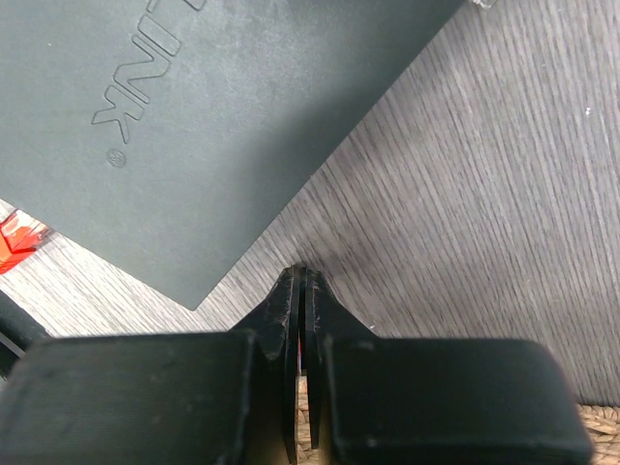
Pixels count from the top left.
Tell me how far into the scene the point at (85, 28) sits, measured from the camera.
9.0 cm
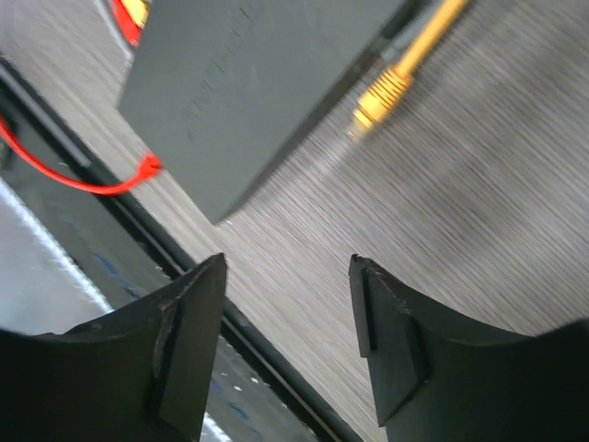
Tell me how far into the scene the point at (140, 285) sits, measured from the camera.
33.8 cm
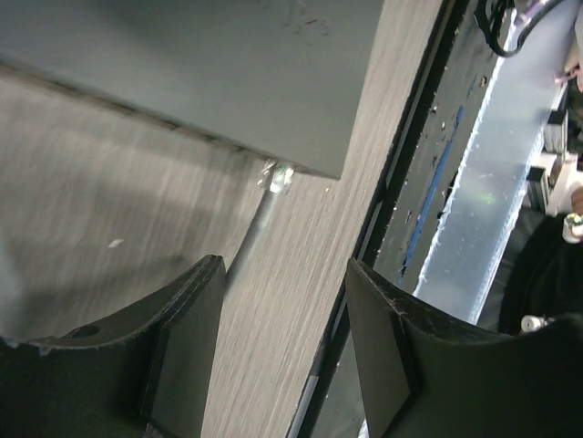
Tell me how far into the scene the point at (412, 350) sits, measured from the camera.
7.1 cm
